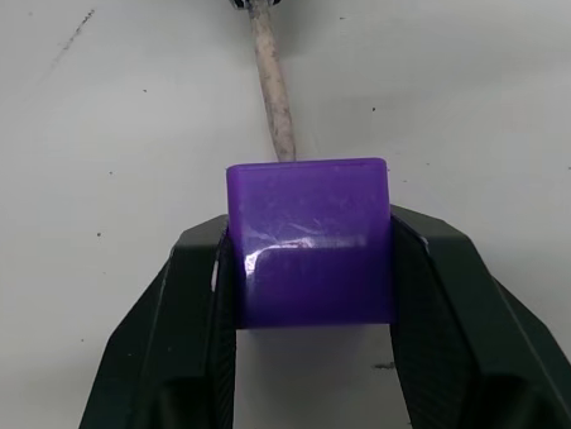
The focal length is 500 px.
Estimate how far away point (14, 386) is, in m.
0.104
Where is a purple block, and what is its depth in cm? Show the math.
Location: (307, 222)
Edges: (307, 162), (313, 324)
Apparent size = √((313 - 307)² + (324 - 162)²) = 162 px
Real size ≈ 2.7 cm
Distance = focal length · real size / apparent size = 500 · 2.7 / 162 = 8.3 cm
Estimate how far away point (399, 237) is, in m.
0.081
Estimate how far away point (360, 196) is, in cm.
8.4
